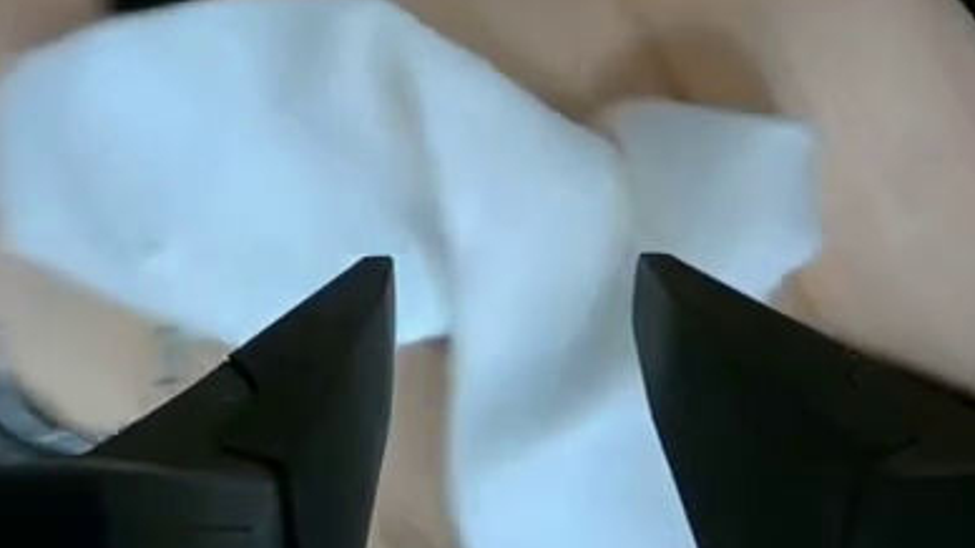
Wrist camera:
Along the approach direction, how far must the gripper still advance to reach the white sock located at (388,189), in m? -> Around 0.077 m forward.
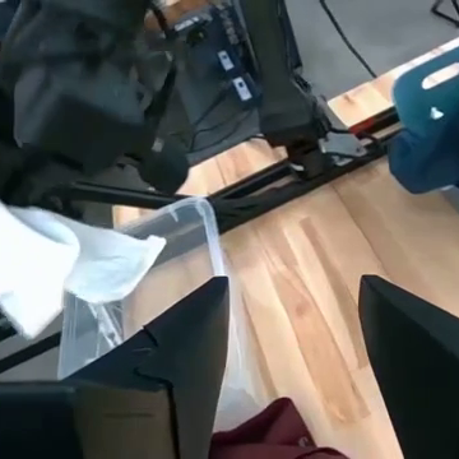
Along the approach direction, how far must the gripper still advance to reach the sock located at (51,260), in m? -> Around 0.146 m forward.
